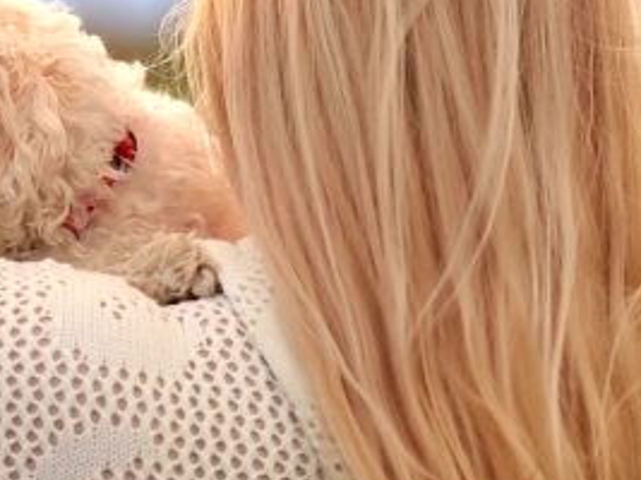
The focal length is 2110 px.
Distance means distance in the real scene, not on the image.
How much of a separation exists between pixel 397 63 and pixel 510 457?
429 mm

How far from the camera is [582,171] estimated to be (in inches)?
91.4

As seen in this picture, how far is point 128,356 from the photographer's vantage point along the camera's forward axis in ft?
6.91

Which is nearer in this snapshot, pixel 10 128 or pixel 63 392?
pixel 63 392

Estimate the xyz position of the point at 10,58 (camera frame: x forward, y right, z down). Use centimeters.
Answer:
(286, -42, -25)

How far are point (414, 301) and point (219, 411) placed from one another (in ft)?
0.78

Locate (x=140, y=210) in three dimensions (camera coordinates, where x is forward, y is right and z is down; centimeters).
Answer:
(289, -25, -4)

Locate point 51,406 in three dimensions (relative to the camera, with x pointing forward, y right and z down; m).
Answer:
(2.08, -0.27, 0.17)

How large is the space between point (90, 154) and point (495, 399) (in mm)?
902

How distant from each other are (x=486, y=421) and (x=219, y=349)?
28 cm

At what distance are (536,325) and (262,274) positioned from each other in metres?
0.29

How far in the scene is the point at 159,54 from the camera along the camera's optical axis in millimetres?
2833

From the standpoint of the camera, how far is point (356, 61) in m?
2.26

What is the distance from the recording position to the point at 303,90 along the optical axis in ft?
7.36

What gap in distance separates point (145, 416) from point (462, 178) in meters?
0.43

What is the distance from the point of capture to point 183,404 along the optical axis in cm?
212

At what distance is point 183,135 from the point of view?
295 centimetres

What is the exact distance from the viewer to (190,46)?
2368 millimetres

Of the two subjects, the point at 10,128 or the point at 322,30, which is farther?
the point at 10,128

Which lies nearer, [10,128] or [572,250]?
[572,250]

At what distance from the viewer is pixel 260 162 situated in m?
2.24
